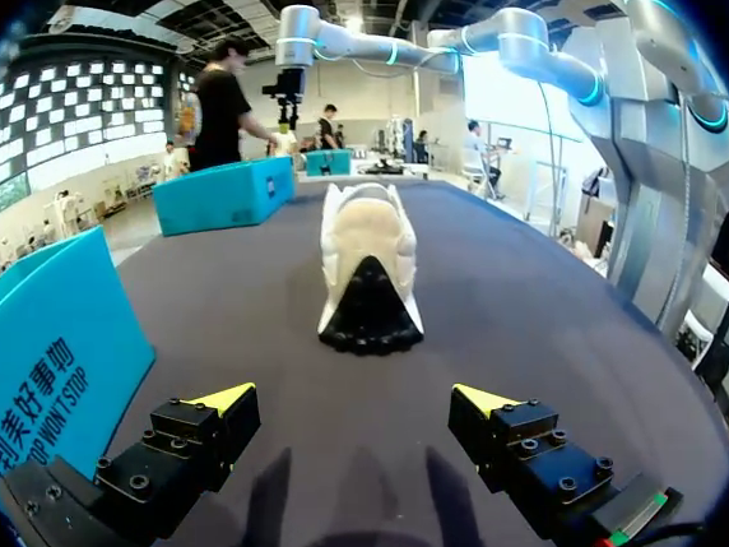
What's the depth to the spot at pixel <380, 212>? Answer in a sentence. I'd say 18.9 centimeters.
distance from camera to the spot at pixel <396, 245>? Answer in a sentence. The depth is 19.5 centimeters.
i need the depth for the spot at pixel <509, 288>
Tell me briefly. Looks like 31.2 centimeters.
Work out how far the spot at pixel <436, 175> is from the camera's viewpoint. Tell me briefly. Close to 494.9 centimeters.
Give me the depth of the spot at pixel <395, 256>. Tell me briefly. Roughly 19.6 centimeters from the viewpoint.
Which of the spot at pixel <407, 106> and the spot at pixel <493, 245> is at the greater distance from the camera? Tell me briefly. Probably the spot at pixel <407, 106>.
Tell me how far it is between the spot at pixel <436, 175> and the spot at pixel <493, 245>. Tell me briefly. About 503.0 centimeters, straight-line.
